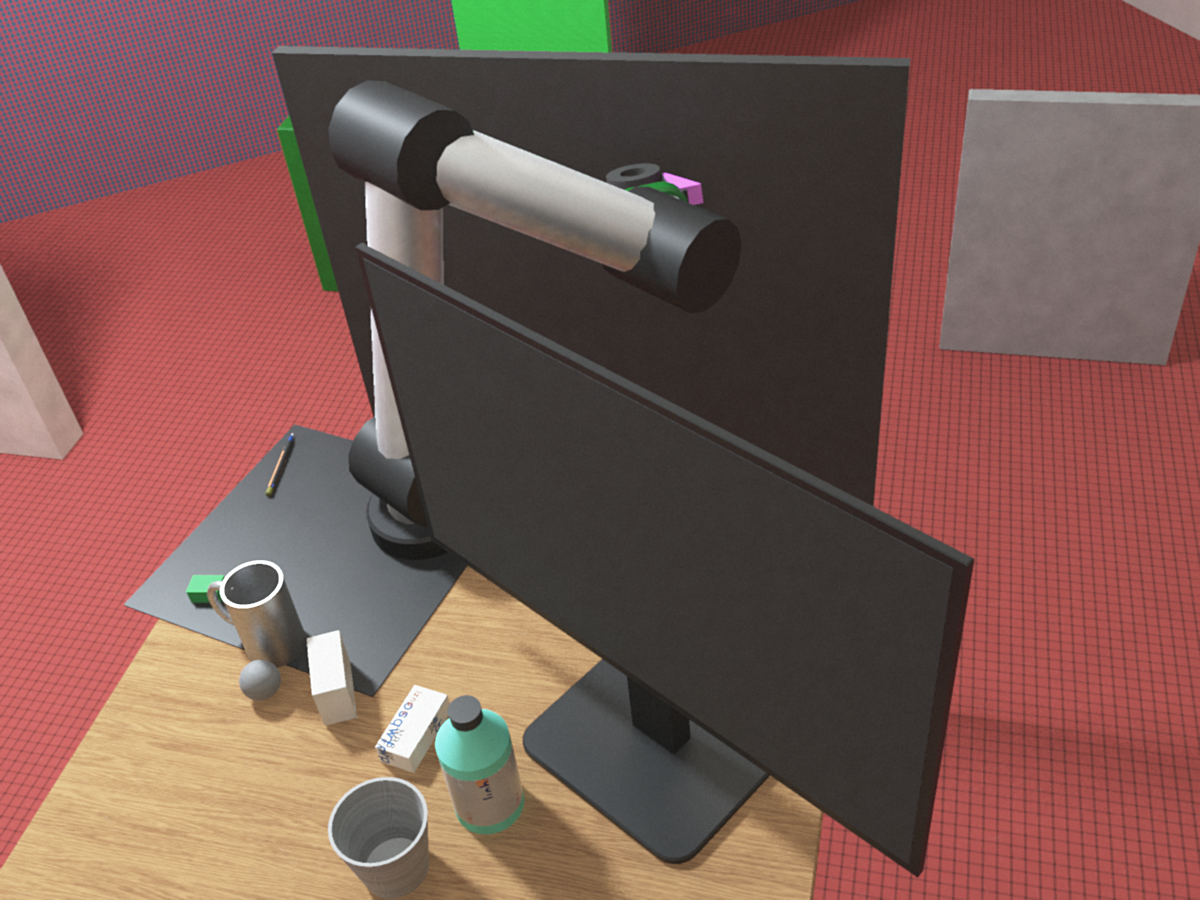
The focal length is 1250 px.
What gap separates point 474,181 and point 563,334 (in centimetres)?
57.9

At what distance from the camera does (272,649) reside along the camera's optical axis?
133.6cm

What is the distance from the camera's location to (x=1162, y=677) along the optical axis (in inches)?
85.85

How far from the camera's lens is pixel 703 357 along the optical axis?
1745mm

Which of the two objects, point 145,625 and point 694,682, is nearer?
point 694,682

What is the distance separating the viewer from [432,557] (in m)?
1.45

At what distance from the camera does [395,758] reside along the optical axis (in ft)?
4.06

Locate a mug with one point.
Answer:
(262, 621)

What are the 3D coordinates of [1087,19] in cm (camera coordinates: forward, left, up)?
(410.7, -160.8, 142.0)

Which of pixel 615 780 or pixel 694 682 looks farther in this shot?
pixel 615 780

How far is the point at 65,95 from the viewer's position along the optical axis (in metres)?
3.59

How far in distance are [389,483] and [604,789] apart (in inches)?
16.67

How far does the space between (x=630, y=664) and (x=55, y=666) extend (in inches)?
66.56

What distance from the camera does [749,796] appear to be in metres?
1.18

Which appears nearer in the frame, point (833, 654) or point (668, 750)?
point (833, 654)

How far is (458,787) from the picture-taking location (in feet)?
3.73

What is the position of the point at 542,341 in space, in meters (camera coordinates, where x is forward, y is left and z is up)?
(0.956, 0.044, 0.083)

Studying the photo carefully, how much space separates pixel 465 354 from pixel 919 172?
2735 millimetres
